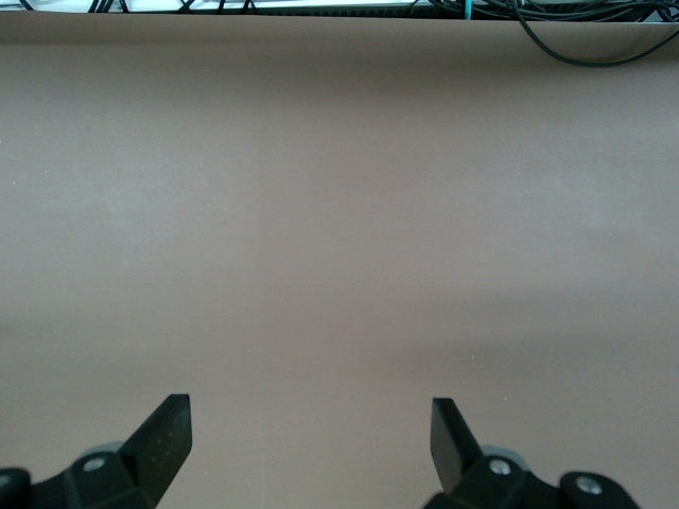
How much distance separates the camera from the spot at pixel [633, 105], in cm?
Looks like 57.3 cm.
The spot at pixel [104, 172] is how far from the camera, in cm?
Looks like 55.5 cm.
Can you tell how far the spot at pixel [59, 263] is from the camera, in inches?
22.1 in.
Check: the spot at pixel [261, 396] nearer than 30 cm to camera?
nope
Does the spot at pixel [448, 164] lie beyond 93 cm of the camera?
nope
